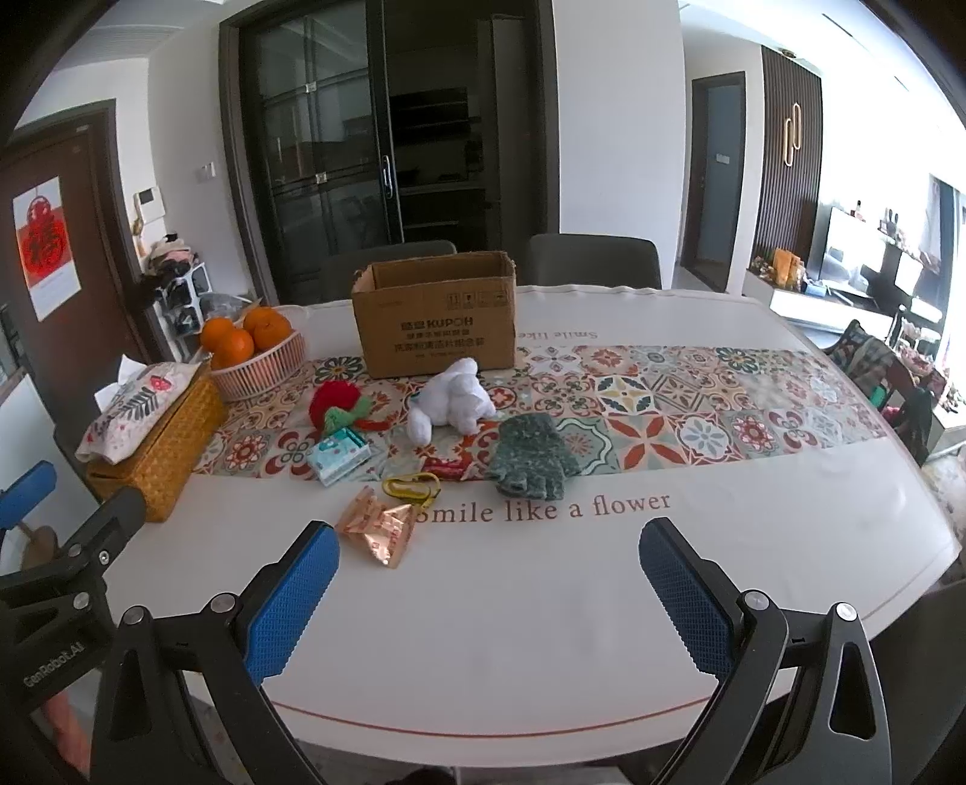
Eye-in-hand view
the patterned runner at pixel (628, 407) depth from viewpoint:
49 cm
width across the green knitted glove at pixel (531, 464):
9 cm
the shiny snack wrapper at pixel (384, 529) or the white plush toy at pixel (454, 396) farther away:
The white plush toy
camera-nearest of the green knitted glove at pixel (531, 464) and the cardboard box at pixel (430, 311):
The green knitted glove
